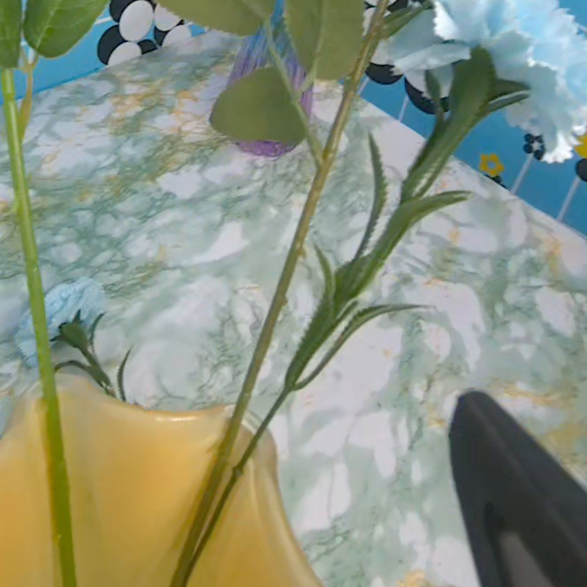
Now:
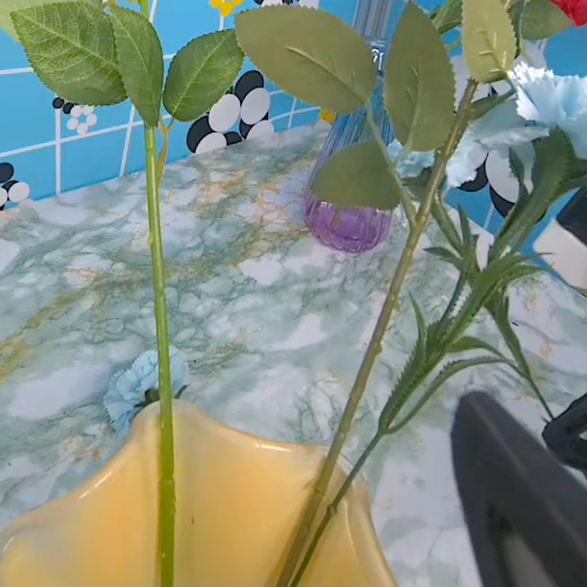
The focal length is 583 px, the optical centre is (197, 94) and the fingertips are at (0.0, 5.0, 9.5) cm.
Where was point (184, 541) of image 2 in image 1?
[82, 514]
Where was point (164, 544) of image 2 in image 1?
[60, 525]
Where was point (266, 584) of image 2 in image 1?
[173, 546]
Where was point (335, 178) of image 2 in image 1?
[236, 108]
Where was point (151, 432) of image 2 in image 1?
[34, 416]
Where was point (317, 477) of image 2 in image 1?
[222, 438]
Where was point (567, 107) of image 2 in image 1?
[491, 23]
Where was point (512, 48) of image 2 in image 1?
out of view
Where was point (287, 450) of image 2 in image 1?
[188, 418]
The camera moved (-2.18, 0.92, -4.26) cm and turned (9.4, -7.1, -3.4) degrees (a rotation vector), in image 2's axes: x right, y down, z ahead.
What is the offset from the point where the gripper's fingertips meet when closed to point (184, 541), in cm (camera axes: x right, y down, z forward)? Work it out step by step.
Same point in image 1: (82, 514)
Lens distortion: small
Without the rotation = (82, 514) rotated by (-9.4, 7.1, 3.4) degrees = (114, 662)
Disparity in y = 662 - 541 = 121 px
Pixels from centre = 662 - 94 = 568 px
Depth = (focal length × move down - pixels from centre × move ahead) / disparity = (583 × 0.92 - 568 × (-4.26)) / 121 = (536.36 - (-2419.68)) / 121 = 2956.04 / 121 = 24.4 cm
Right of the camera ≈ -0.6 cm
Down from the camera ≈ 17.6 cm
From the fingertips = (right, down, depth) - fingertips = (-0.6, 17.6, 24.4) - (0.0, 5.0, 9.5) = (-0.6, 12.6, 14.9) cm
Would closing now pinch that exact spot? no
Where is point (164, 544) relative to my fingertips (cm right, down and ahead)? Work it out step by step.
Same point in image 1: (60, 525)
Lens distortion: small
Without the rotation = (60, 525) rotated by (-9.4, 7.1, 3.4) degrees = (89, 672)
Disparity in y = 672 - 544 = 128 px
Pixels from centre = 672 - 94 = 578 px
Depth = (focal length × move down - pixels from centre × move ahead) / disparity = (583 × 0.92 - 578 × (-4.26)) / 128 = (536.36 - (-2462.28)) / 128 = 2998.64 / 128 = 23.4 cm
Right of the camera ≈ -1.4 cm
Down from the camera ≈ 17.0 cm
From the fingertips = (right, down, depth) - fingertips = (-1.4, 17.0, 23.4) - (0.0, 5.0, 9.5) = (-1.4, 12.0, 13.9) cm
Would closing now pinch that exact spot? no
